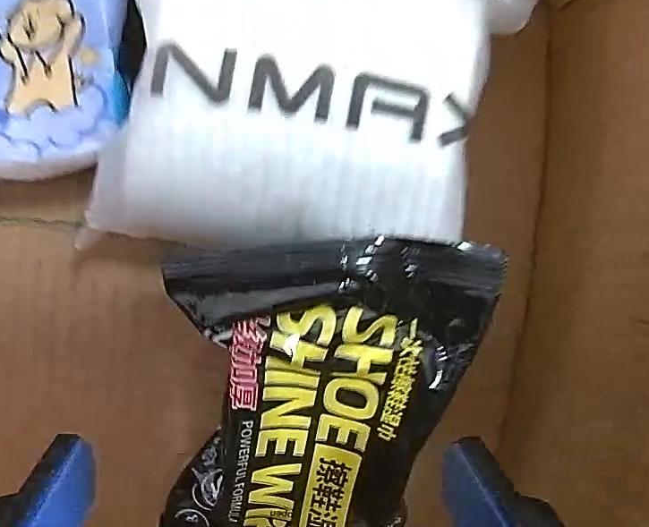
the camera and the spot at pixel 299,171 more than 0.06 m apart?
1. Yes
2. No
1. Yes
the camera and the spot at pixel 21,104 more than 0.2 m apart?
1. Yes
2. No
2. No
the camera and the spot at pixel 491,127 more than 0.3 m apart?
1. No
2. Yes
1. No
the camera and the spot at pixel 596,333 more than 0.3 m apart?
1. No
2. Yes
1. No
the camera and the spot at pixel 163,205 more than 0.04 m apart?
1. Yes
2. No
1. Yes
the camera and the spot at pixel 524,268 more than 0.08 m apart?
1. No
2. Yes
2. Yes
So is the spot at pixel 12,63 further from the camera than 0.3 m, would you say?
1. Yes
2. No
2. No
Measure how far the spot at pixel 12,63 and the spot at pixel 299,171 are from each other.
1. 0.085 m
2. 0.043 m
1. 0.085 m
